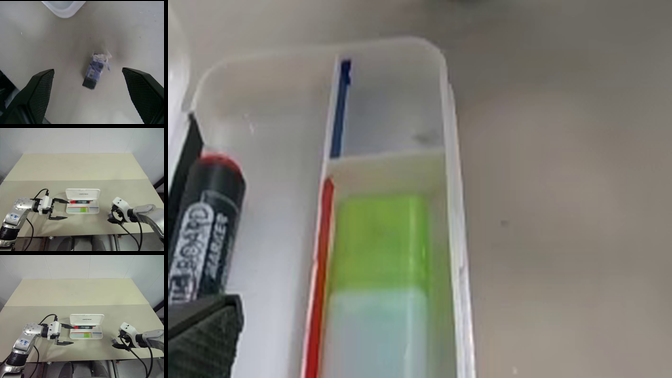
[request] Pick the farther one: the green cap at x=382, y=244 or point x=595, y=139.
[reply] Point x=595, y=139.
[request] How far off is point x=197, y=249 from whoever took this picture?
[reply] 20.0 centimetres.
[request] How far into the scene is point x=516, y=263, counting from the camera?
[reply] 20.6 centimetres.
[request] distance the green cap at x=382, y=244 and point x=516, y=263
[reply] 3.8 centimetres.
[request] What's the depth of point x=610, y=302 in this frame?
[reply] 19.2 centimetres.
